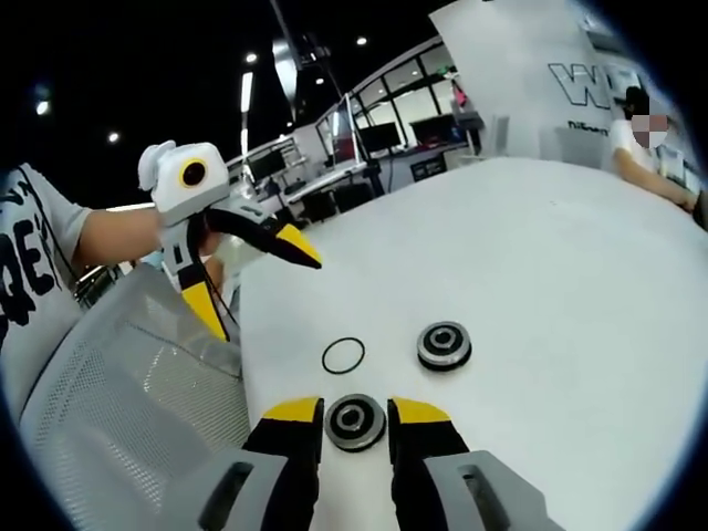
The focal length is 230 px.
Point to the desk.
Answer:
(553, 277)

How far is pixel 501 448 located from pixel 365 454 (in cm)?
9.0

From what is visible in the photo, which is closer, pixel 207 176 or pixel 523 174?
pixel 207 176

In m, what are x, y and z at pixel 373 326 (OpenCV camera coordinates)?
(0.017, 0.045, 0.234)

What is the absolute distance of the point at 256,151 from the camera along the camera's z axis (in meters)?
4.111

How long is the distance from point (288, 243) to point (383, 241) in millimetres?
242

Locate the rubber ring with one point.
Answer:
(342, 355)

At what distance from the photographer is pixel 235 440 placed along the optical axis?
0.507 feet

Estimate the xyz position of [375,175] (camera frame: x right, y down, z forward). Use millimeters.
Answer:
(69, -382, 773)

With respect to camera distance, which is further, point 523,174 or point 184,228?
point 523,174

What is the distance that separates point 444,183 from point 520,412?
68.5 centimetres

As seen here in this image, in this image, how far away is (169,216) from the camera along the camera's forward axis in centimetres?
15.1

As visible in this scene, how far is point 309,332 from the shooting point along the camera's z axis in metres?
0.261

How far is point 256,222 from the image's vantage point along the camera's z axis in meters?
0.190

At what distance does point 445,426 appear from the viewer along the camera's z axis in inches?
2.75

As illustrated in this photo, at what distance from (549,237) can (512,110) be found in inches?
86.69

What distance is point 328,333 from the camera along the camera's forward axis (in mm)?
248

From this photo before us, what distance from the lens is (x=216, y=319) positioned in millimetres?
138

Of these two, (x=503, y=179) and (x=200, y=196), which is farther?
(x=503, y=179)
